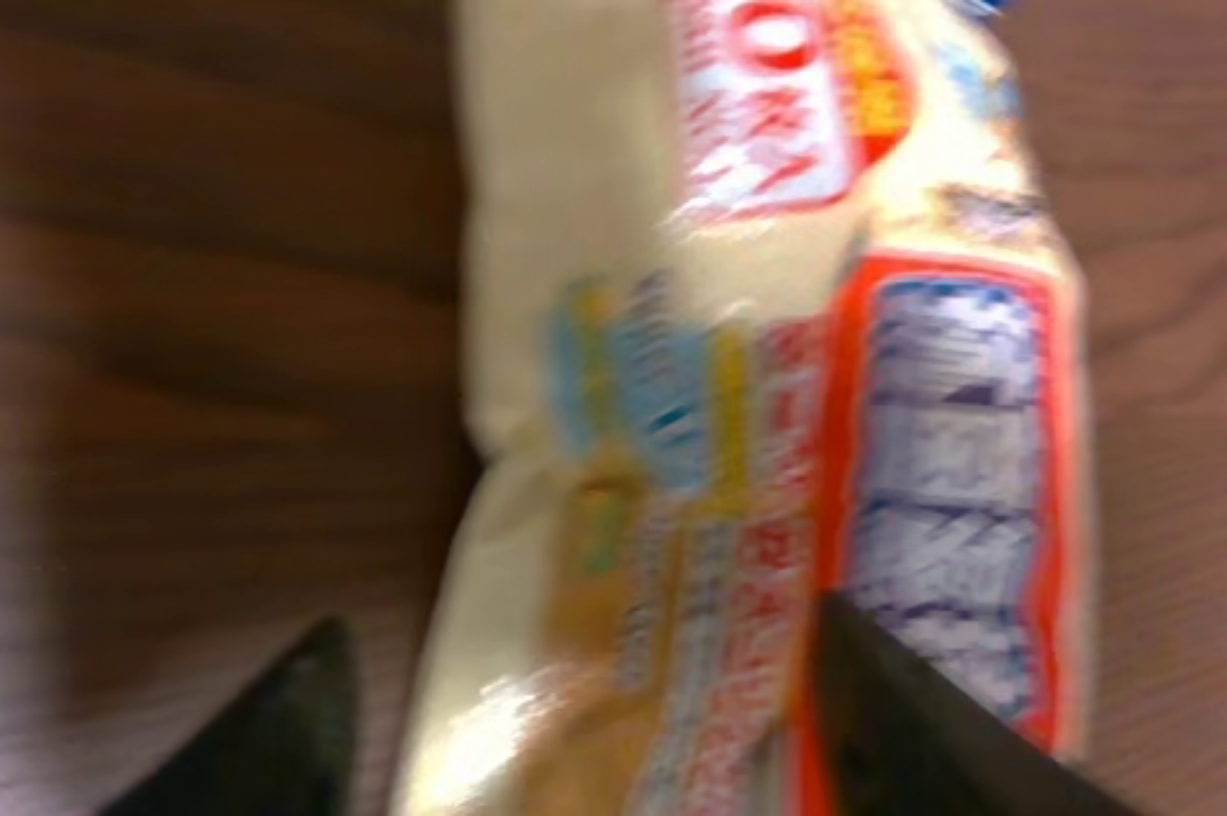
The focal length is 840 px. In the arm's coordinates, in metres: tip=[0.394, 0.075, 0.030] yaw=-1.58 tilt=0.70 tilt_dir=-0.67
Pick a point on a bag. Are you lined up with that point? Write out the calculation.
Bag: pixel (776, 396)
Going straight down, the gripper lands at: (446, 618)
Error right in the image ≈ 0.029 m
Error up in the image ≈ 0.032 m
Image right, in the arm's axes = (cos(yaw), sin(yaw)) = (cos(-1.58), sin(-1.58)) = (-0.009, -1.000)
Image up, in the arm's axes = (-sin(yaw), cos(yaw)) = (1.000, -0.009)
Move = error right × image right + error up × image up = 0.029 × (-0.009, -1.000) + 0.032 × (1.000, -0.009) = (0.032, -0.029) m
New position = tip + move = (0.394, 0.075) + (0.032, -0.029) = (0.426, 0.046) m
Length of the move = √(0.032² + (-0.029)²) = 0.043 m
Lined up (within 0.02 m)? 0.043 ≥ 0.02, so no
